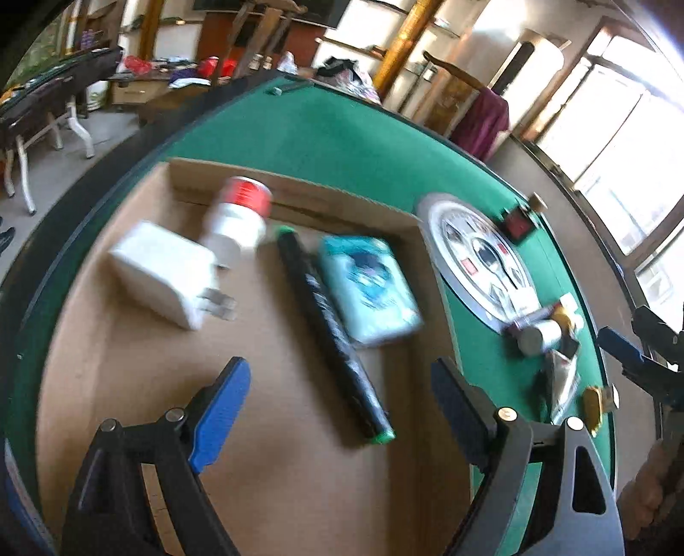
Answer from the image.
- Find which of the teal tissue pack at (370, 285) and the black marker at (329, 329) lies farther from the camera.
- The teal tissue pack
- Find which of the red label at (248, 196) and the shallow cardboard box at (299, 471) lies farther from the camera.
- The red label
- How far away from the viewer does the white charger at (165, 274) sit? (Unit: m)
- 0.092 meters
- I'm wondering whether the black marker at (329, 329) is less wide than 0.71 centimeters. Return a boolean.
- False
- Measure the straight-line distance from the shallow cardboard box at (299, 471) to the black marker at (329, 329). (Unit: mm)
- 77 millimeters
